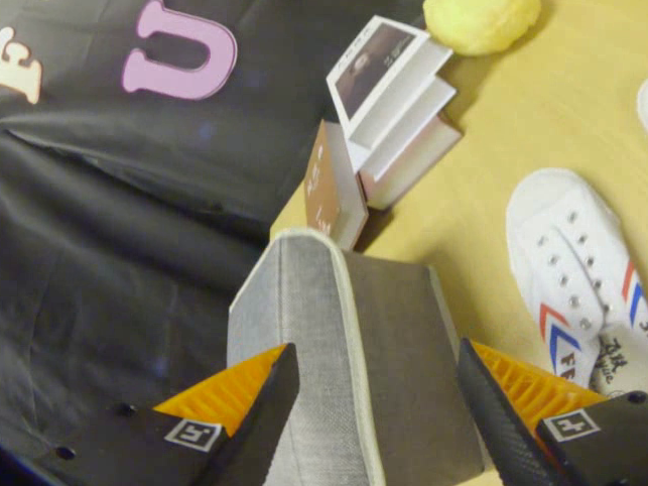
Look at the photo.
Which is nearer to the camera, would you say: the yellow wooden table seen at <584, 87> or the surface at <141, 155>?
yellow wooden table seen at <584, 87>
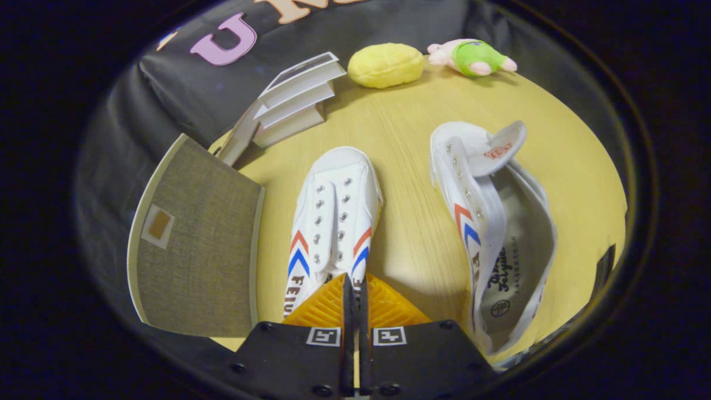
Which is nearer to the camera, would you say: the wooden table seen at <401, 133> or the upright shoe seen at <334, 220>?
upright shoe
